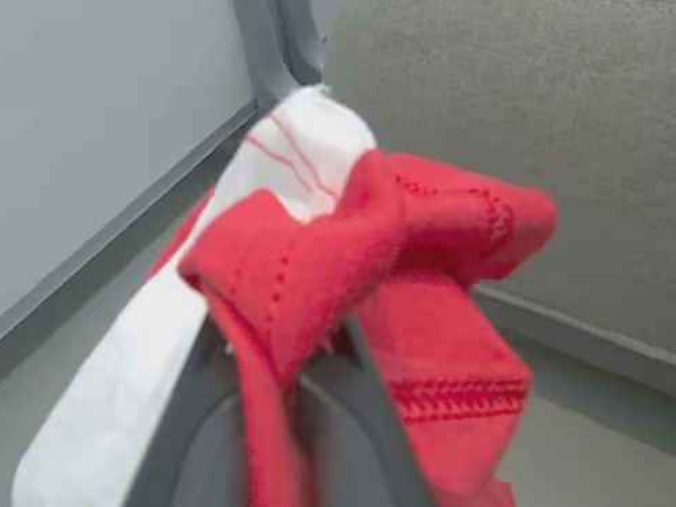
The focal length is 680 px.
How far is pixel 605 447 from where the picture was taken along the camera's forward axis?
535 millimetres

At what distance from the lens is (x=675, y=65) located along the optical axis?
343mm

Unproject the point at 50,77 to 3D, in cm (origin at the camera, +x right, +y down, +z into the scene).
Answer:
(-24.1, -14.9, 53.7)

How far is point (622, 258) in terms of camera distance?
0.411 metres

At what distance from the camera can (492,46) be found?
1.260ft

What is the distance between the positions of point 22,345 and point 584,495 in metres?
0.522

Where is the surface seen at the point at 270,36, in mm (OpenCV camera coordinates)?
(-73, -243, 732)

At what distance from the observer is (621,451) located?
20.93 inches

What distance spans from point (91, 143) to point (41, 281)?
0.138 metres

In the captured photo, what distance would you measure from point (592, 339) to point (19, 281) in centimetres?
47.4

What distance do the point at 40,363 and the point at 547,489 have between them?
465mm

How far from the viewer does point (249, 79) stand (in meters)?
0.760

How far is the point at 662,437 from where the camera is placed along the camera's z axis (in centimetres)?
53.7

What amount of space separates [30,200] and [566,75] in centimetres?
43.9

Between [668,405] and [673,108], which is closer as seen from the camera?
[673,108]

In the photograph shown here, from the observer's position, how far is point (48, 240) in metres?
0.595

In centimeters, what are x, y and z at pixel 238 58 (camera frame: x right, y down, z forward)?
(-10.8, -21.9, 73.2)

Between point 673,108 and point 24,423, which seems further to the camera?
point 24,423

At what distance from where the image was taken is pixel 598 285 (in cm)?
43.7

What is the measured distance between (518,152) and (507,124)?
0.018 m
